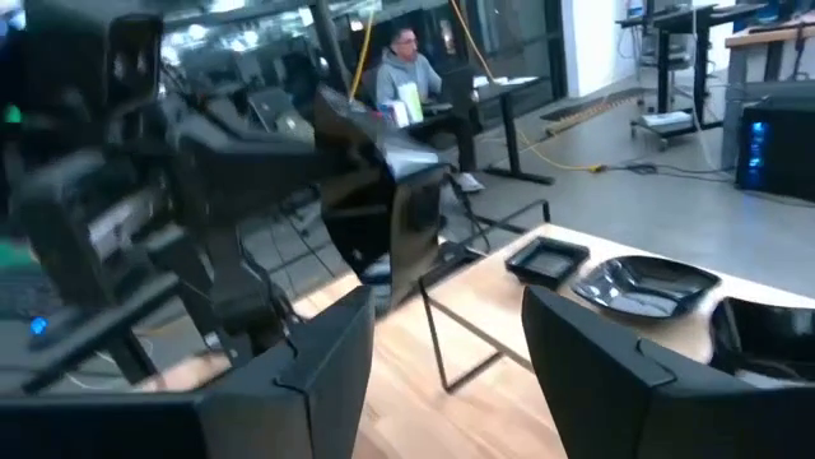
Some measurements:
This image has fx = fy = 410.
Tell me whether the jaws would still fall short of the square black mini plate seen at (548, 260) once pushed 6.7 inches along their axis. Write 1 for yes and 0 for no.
1
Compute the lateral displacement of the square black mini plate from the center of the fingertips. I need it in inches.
5.0 inches to the right or so.
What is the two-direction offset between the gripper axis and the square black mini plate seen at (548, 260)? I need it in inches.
It's 5.0 inches to the right and 4.9 inches down in the gripper's frame.
